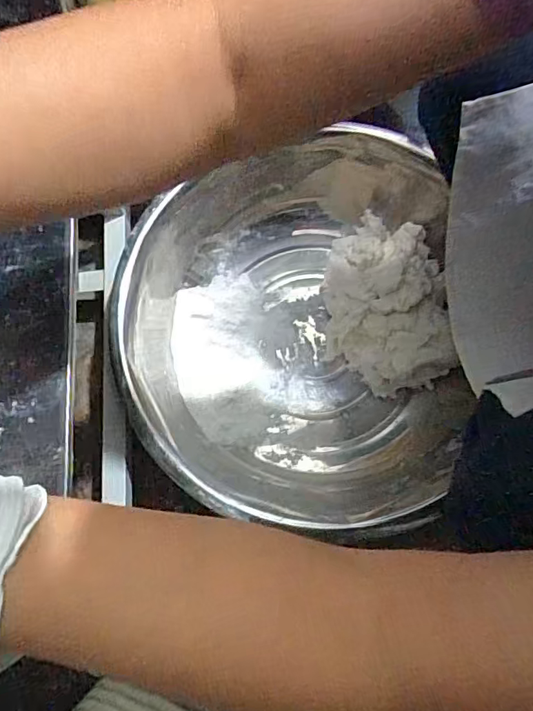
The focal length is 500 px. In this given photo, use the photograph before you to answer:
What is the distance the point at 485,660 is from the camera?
0.200 meters

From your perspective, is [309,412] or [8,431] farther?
[309,412]

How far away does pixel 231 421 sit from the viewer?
63.8 centimetres

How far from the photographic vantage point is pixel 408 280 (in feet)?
1.972

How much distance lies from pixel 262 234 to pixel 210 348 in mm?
174

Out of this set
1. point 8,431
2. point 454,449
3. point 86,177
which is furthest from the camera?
point 454,449

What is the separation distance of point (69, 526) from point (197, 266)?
0.515m

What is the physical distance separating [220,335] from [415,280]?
0.841ft

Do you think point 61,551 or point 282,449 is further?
point 282,449

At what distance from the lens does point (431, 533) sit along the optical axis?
0.491 meters

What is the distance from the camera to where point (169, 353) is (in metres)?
0.645

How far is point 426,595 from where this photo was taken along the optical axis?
22.4 cm

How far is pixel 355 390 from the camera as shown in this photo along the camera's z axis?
2.178ft

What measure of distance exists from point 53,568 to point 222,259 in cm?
54.4

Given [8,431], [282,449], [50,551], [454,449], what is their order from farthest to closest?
[282,449]
[454,449]
[8,431]
[50,551]

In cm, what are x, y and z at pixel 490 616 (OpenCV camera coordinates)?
(9.4, 11.0, 21.1)

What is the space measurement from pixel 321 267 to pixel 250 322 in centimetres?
13.1

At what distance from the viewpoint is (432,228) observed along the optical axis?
0.676 m

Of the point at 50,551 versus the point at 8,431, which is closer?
the point at 50,551

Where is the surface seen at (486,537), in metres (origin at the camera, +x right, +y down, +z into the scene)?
(0.209, 0.173, 0.475)

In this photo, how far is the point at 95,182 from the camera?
8.30 inches

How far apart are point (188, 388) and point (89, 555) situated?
44.4cm

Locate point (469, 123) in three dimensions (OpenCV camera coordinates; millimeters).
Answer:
(145, -166, 358)
